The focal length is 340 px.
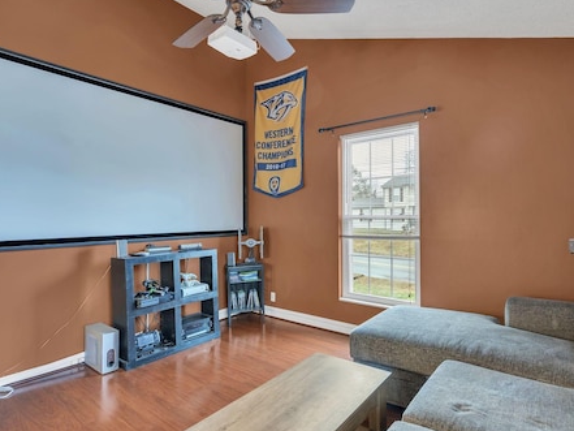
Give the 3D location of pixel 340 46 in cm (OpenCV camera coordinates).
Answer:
(60, -188, 380)

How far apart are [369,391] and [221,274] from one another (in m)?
2.94

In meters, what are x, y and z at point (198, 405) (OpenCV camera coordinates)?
(-0.61, 1.33, 2.40)

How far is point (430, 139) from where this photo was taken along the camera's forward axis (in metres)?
3.19

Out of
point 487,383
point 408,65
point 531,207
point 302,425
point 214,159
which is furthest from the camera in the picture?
point 214,159

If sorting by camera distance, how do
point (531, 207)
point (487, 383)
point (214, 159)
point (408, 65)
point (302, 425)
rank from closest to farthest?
point (302, 425)
point (487, 383)
point (531, 207)
point (408, 65)
point (214, 159)

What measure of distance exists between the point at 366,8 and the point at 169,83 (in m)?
2.22

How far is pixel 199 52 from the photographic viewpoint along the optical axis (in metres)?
4.12

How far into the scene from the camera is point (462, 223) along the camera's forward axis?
119 inches

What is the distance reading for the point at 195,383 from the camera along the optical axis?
8.94 feet

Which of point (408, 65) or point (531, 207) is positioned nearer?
point (531, 207)

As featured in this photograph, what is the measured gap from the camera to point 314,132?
4.00 metres

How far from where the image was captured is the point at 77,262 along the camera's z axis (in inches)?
123

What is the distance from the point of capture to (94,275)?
3233 millimetres

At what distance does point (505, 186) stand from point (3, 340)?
4.21 meters

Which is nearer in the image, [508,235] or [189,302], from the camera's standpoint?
[508,235]

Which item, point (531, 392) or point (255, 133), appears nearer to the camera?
point (531, 392)

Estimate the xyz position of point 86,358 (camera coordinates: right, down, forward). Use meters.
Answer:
(-1.77, 1.28, 3.11)

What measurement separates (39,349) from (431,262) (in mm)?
3502

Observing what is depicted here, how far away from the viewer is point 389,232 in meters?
3.55

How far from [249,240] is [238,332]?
1.12 metres

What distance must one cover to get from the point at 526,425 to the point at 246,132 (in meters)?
4.14

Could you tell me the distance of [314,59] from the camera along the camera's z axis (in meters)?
3.99
